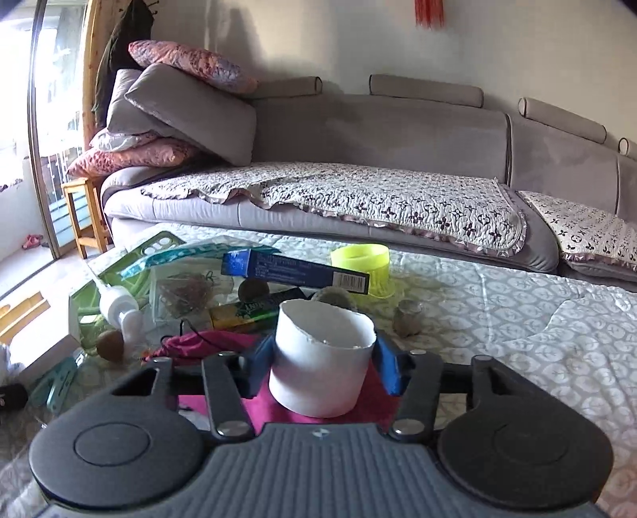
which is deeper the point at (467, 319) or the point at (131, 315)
the point at (467, 319)
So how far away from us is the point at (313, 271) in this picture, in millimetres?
159 millimeters
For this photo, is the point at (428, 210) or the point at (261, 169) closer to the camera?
the point at (428, 210)
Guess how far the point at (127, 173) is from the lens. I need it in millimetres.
732 millimeters
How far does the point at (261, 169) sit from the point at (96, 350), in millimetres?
806 millimeters
